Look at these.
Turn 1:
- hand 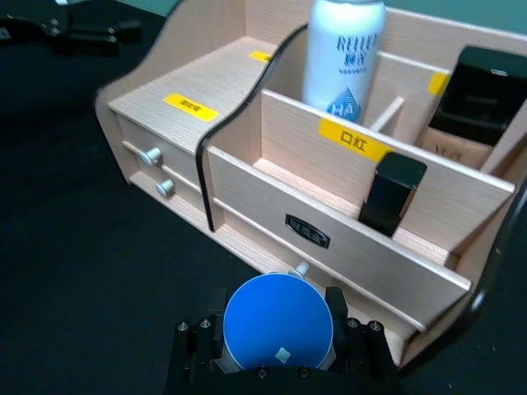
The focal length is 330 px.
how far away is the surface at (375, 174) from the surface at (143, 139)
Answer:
186 mm
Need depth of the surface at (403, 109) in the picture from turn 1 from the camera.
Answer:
230 mm
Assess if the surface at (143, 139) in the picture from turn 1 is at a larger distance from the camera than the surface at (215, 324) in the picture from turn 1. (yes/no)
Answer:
yes
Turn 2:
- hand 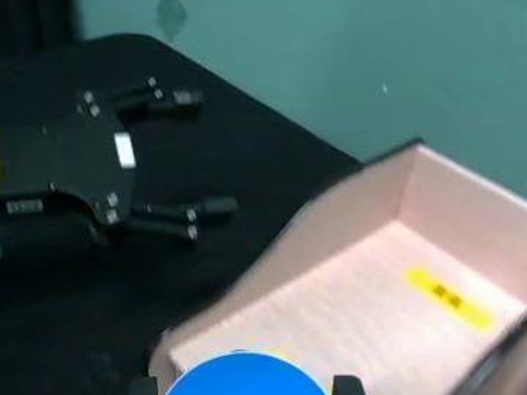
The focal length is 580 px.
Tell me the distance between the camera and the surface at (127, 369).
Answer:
355 mm
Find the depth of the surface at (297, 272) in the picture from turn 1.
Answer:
217 mm
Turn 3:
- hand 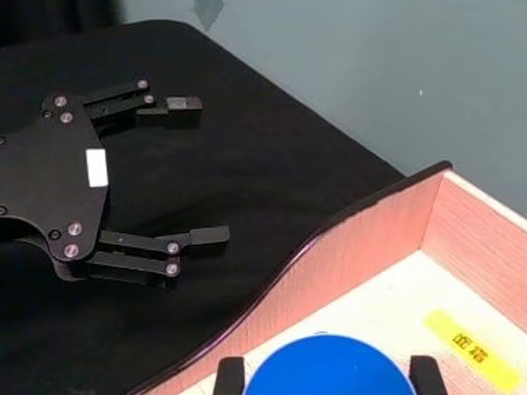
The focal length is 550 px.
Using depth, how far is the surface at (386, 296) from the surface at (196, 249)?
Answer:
96 mm
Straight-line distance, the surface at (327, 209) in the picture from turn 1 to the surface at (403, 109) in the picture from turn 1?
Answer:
113 mm
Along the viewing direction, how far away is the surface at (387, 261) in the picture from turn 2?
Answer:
333 mm
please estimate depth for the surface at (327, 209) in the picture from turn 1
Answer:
170 mm
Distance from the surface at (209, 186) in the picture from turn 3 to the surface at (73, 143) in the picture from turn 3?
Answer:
213 mm
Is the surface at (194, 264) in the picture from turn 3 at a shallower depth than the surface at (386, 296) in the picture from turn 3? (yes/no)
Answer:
no
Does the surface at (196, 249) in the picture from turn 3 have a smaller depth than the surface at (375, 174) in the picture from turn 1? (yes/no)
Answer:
no
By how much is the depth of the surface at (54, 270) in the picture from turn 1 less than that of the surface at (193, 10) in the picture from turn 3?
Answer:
463 mm
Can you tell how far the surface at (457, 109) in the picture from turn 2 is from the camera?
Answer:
478 mm
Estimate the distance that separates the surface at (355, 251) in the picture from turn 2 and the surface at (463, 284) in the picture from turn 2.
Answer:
61 mm
